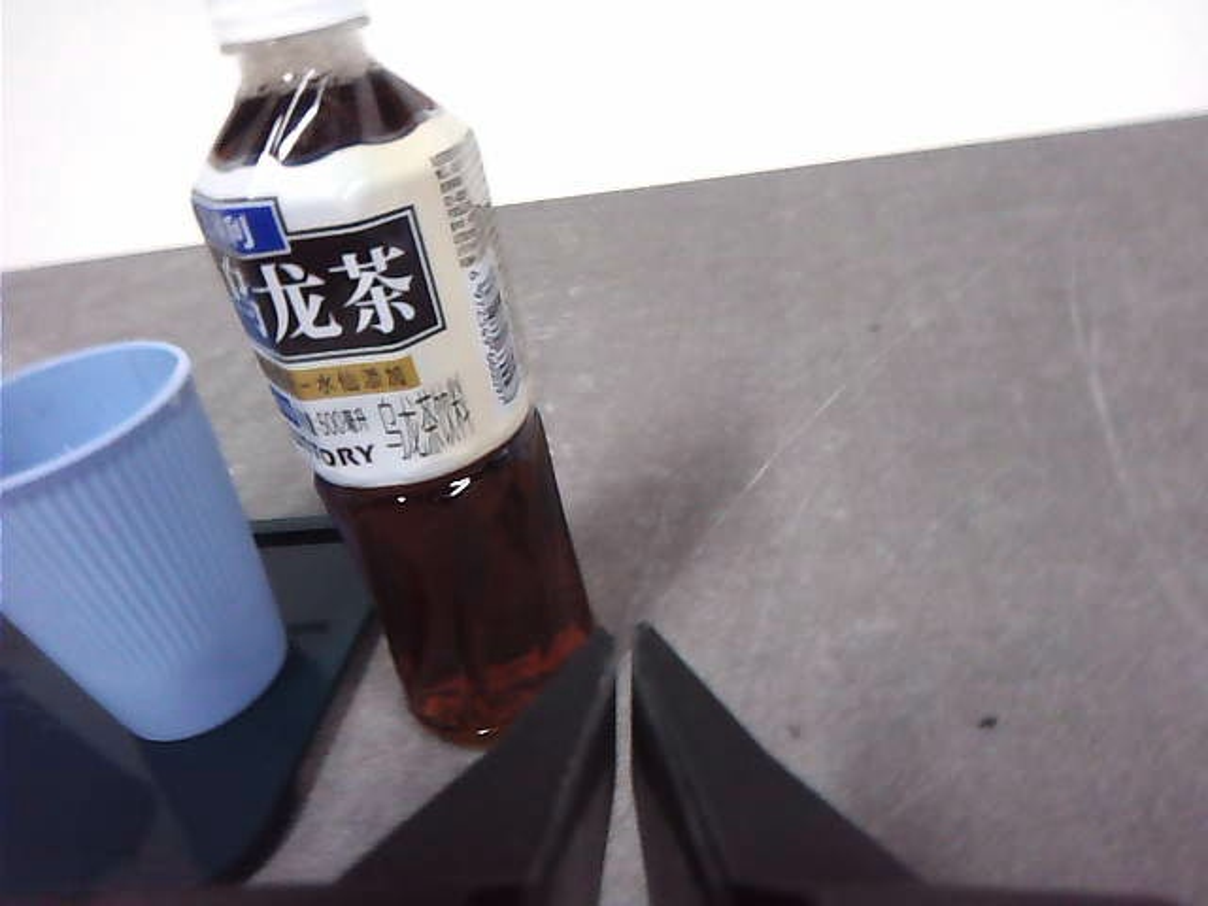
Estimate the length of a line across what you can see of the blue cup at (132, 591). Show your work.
Actual size ≈ 13.0 cm
Endpoints: (50, 360), (184, 737)
Size in the image = √((184 − 50)² + (737 − 360)²) = 400 px
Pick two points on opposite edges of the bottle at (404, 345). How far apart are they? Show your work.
Actual size ≈ 5.7 cm
Endpoints: (276, 399), (506, 304)
Size in the image = √((506 − 276)² + (399 − 304)²) = 249 px
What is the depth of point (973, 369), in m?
0.389
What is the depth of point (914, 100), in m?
0.632
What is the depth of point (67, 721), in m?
0.291
